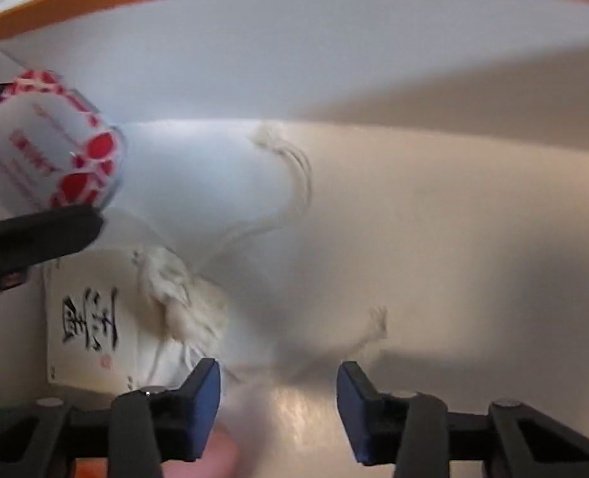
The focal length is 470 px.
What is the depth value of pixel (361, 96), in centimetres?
About 18.0 centimetres.
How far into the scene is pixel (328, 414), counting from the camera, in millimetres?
Somewhere near 186 millimetres.
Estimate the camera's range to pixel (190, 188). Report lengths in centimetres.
It's roughly 22.5 centimetres from the lens.
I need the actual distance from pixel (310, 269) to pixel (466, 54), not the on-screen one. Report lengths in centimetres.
Best guess: 10.9 centimetres.
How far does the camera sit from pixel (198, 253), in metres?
Looks like 0.218 metres.
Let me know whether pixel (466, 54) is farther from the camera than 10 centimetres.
Yep.
